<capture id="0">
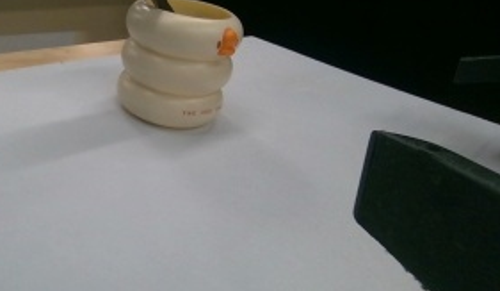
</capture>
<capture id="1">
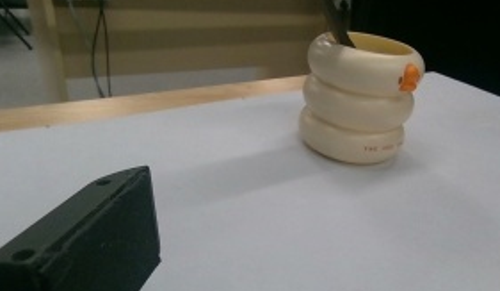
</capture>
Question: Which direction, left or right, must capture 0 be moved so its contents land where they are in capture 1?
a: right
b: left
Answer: a

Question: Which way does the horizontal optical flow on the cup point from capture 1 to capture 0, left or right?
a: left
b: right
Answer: a

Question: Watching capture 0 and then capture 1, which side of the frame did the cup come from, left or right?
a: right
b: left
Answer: b

